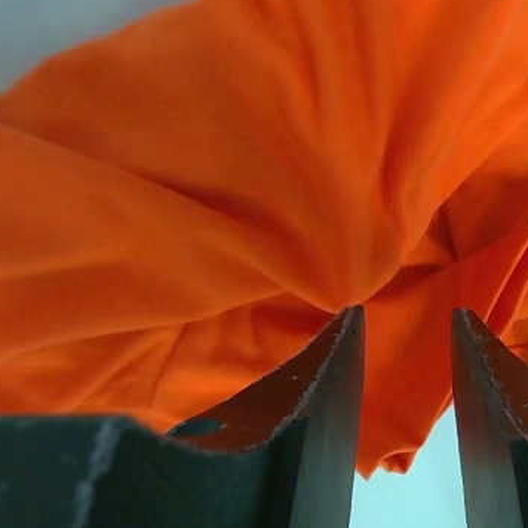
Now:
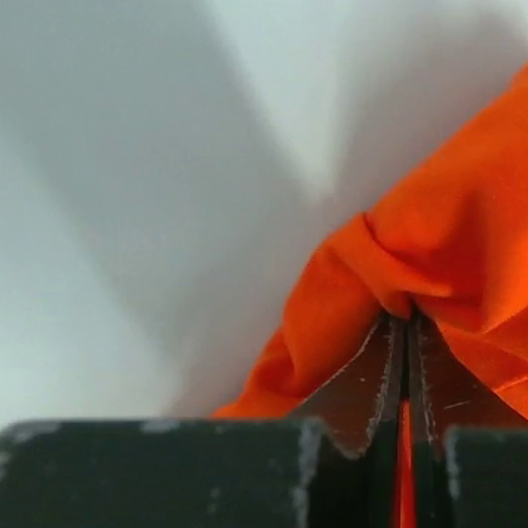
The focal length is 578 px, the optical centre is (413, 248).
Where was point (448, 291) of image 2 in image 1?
moved
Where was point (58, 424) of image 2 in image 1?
on the gripper
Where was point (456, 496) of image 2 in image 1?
on the gripper
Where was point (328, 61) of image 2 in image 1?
out of view
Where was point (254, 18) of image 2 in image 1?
out of view
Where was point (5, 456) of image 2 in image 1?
on the gripper
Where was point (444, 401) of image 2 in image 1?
on the gripper
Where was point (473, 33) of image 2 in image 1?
out of view
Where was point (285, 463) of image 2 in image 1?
on the gripper
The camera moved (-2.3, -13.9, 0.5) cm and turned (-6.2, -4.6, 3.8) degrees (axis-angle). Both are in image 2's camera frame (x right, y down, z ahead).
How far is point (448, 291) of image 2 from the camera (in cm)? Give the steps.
Match in image 1: it moved, so can't triangulate
Depth by eye ≈ 12.6 cm
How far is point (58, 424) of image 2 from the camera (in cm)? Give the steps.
Match in image 1: it moves with the camera, so can't triangulate
Depth by eye ≈ 3.3 cm
